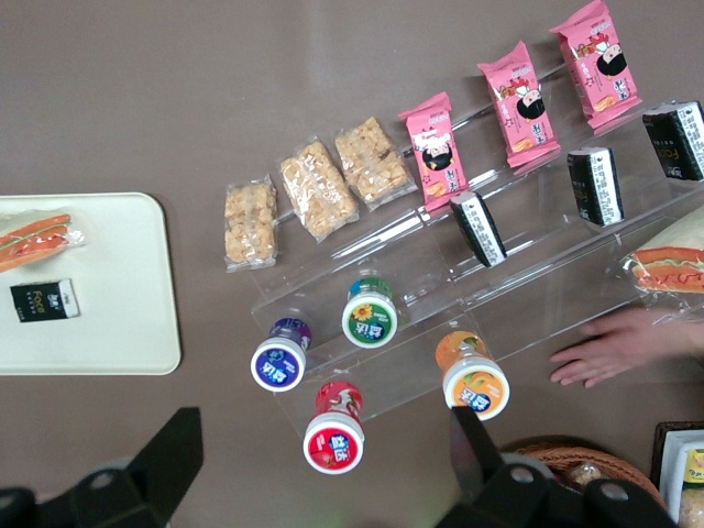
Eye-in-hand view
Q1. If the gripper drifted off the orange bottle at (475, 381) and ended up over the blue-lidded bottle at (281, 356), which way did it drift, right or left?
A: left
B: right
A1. A

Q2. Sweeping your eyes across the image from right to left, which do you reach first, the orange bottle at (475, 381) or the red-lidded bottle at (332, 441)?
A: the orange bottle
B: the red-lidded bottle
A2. A

